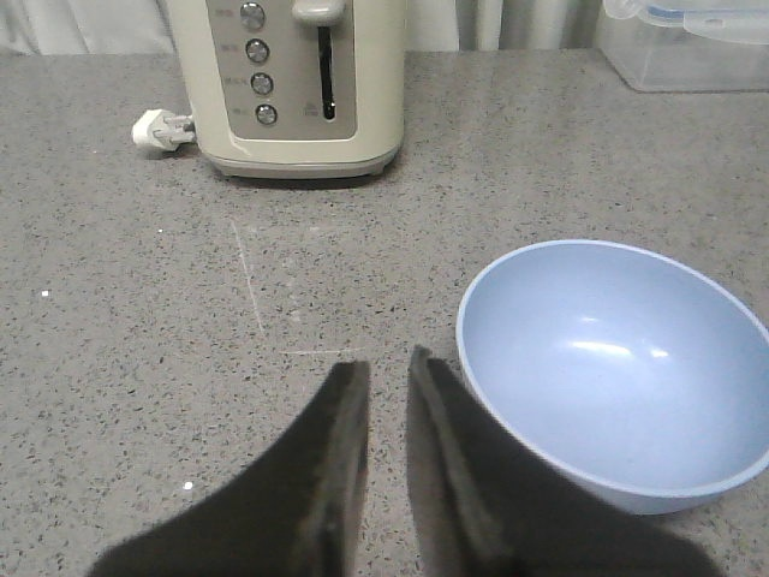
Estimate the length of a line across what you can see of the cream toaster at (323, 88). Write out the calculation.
Real span ~ 14.0 cm
Opposite edges: (186, 88), (403, 88)
Span in pixels = 403 - 186 = 217 px
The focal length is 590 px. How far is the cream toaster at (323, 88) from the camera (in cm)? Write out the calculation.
Depth = focal length * real span / span in pixels = 590 * 14.0 / 217 = 38.1 cm
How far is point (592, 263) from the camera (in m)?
0.300
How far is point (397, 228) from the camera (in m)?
0.393
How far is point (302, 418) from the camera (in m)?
0.090
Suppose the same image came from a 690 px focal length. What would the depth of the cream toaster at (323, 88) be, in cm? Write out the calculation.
Depth = focal length * real span / span in pixels = 690 * 14.0 / 217 = 44.5 cm
